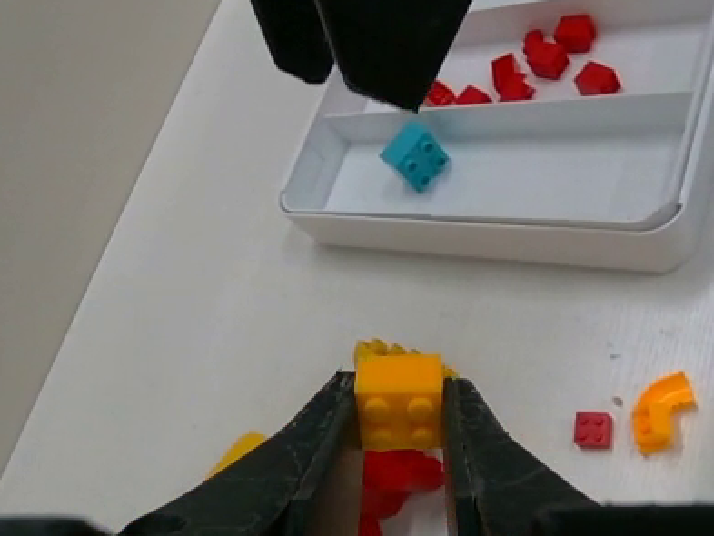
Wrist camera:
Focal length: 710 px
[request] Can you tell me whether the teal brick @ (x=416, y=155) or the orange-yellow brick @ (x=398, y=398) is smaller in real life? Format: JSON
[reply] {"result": "orange-yellow brick"}
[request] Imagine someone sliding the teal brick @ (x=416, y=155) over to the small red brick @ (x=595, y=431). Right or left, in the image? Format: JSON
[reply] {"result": "right"}
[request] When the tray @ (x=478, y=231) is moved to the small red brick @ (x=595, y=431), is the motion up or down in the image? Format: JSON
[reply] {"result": "down"}
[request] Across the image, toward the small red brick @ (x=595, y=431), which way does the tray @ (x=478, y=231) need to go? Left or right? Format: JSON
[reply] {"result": "right"}
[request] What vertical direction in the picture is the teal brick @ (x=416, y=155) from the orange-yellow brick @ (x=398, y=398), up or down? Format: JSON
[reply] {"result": "up"}
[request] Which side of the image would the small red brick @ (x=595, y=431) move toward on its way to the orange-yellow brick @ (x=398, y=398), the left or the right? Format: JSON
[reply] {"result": "left"}
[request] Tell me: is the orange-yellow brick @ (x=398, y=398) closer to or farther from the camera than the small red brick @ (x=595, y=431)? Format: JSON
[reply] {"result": "closer"}
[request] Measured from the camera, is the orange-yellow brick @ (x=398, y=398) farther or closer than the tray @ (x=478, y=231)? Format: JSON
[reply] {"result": "closer"}
